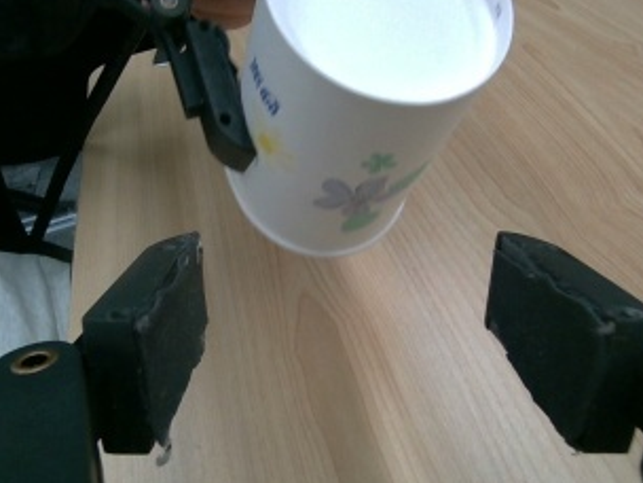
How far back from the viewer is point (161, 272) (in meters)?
0.080

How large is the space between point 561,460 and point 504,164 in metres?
0.166

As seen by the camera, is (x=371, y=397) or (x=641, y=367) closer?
(x=641, y=367)

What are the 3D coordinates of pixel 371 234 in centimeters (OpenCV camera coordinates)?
(1.6, -0.2, 15.2)

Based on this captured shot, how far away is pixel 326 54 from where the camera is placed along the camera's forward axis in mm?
95

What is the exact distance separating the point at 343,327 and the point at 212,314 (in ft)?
0.224

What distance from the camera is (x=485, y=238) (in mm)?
246

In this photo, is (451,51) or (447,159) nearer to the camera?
(451,51)

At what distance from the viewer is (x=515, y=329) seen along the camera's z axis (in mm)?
90

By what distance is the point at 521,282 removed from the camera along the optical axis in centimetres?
8.6

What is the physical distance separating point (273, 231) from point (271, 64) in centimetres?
6.4

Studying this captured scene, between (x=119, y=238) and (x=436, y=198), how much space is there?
0.192 meters

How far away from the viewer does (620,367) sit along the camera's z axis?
6.8cm

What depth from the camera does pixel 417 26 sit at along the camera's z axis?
10.1cm

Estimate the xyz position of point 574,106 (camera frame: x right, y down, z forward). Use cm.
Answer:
(16.6, -8.8, 30.3)

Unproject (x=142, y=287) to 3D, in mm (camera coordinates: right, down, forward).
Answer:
(-29, 7, 75)

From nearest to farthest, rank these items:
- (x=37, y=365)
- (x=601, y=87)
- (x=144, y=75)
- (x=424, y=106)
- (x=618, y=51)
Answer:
(x=37, y=365), (x=424, y=106), (x=601, y=87), (x=618, y=51), (x=144, y=75)

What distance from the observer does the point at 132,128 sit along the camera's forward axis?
35.1 centimetres

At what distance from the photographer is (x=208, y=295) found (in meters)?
0.243

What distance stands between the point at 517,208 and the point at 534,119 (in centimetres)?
8.2

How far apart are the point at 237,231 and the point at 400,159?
0.562ft

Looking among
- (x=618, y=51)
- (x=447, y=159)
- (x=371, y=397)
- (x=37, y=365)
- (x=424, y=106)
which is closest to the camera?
(x=37, y=365)

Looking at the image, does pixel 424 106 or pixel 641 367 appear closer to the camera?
pixel 641 367
